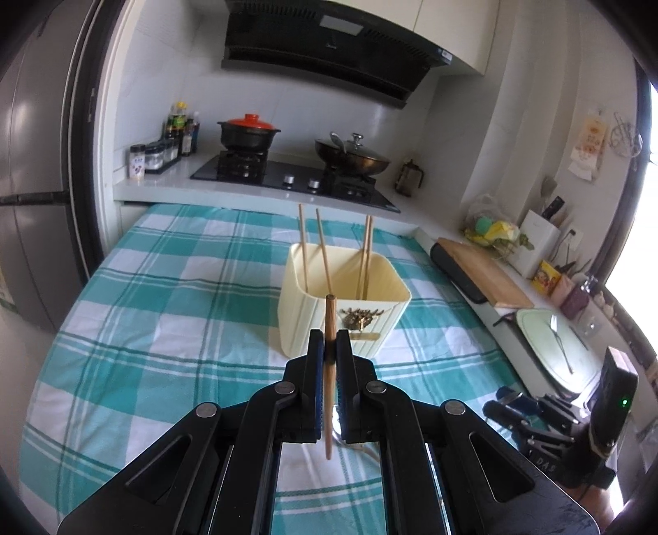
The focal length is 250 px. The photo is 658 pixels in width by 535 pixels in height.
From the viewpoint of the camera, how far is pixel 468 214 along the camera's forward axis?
90.8 centimetres

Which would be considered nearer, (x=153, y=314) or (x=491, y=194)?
(x=153, y=314)

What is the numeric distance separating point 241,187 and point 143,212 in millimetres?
327

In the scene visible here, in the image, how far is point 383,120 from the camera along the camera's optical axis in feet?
3.665

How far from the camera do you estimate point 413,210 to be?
1021 millimetres

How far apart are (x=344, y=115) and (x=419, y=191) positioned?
539mm

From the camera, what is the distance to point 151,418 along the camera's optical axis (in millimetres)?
208

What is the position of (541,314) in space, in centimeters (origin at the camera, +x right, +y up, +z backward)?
(61.5, -11.9, -53.0)

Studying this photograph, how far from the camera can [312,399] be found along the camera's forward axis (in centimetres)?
7.3

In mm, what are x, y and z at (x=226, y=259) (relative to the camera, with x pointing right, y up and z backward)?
(-208, 26, -496)

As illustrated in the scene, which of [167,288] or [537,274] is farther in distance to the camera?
[537,274]

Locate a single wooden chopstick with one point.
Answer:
[329, 370]

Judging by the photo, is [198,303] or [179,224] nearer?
[198,303]

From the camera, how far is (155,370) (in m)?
0.260

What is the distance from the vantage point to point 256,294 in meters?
0.440

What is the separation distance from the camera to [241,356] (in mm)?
328

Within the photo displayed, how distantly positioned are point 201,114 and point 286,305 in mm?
1113

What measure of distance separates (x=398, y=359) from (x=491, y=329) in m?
0.287
